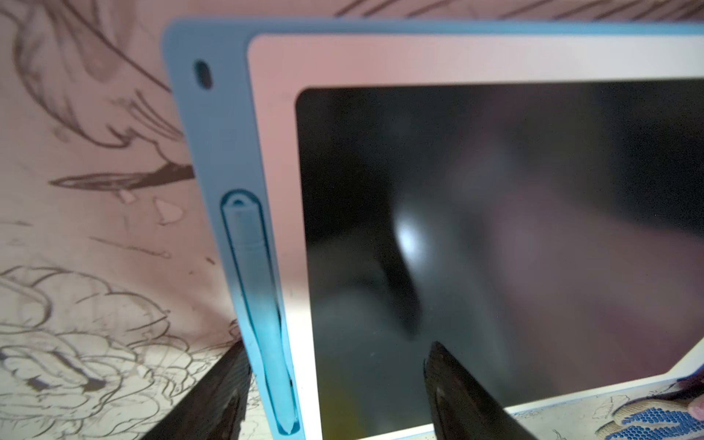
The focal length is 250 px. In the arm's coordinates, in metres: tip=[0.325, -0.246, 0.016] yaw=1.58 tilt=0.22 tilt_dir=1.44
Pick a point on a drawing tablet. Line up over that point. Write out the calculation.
Drawing tablet: pixel (451, 180)
Going straight down, the gripper lands at: (340, 354)
Error right in the image ≈ 0.031 m
Error up in the image ≈ 0.065 m
Image right, in the arm's axes = (cos(yaw), sin(yaw)) = (cos(1.58), sin(1.58)) = (-0.009, 1.000)
Image up, in the arm's axes = (-sin(yaw), cos(yaw)) = (-1.000, -0.009)
Move = error right × image right + error up × image up = 0.031 × (-0.009, 1.000) + 0.065 × (-1.000, -0.009) = (-0.065, 0.030) m
Goal = tip + move = (0.325, -0.246) + (-0.065, 0.030) = (0.260, -0.216) m
Length of the move = √((-0.065)² + 0.030²) = 0.072 m
Lined up before the move (within 0.02 m)? 0.072 ≥ 0.02, so no
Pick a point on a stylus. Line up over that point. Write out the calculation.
Stylus: pixel (240, 206)
Going straight down, the gripper lands at: (340, 354)
Error right in the image ≈ -0.024 m
Error up in the image ≈ 0.062 m
Image right, in the arm's axes = (cos(yaw), sin(yaw)) = (cos(1.58), sin(1.58)) = (-0.009, 1.000)
Image up, in the arm's axes = (-sin(yaw), cos(yaw)) = (-1.000, -0.009)
Move = error right × image right + error up × image up = -0.024 × (-0.009, 1.000) + 0.062 × (-1.000, -0.009) = (-0.062, -0.025) m
Goal = tip + move = (0.325, -0.246) + (-0.062, -0.025) = (0.263, -0.271) m
Length of the move = √((-0.062)² + (-0.025)²) = 0.067 m
Lined up before the move (within 0.02 m)? 0.067 ≥ 0.02, so no
